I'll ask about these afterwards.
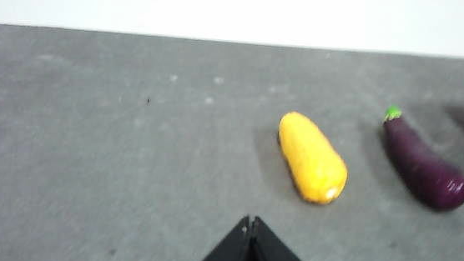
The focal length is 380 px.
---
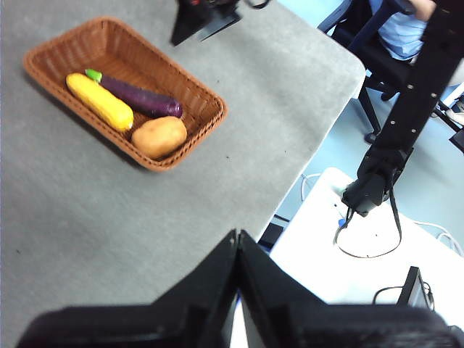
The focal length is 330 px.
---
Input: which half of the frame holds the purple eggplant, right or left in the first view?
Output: right
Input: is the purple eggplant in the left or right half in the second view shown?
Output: left
